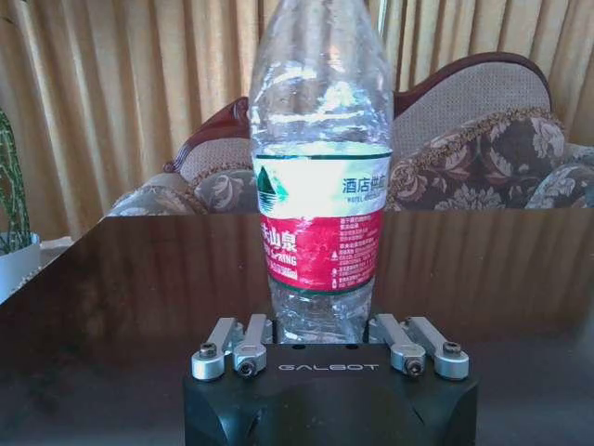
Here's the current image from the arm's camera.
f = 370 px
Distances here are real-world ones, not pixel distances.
pixel (559, 91) to pixel (103, 145) dist = 2.64 m
distance from camera to pixel (220, 83) = 1.93 m
closer to viewer pixel (209, 206) vs pixel (96, 396) = Pixel (96, 396)
viewer distance to pixel (455, 259) = 0.34 m
pixel (559, 91) depth value = 2.14 m
deeper object, pixel (6, 134) vs pixel (103, 145) = Pixel (103, 145)
spatial distance pixel (455, 259) to pixel (96, 396) = 0.29 m
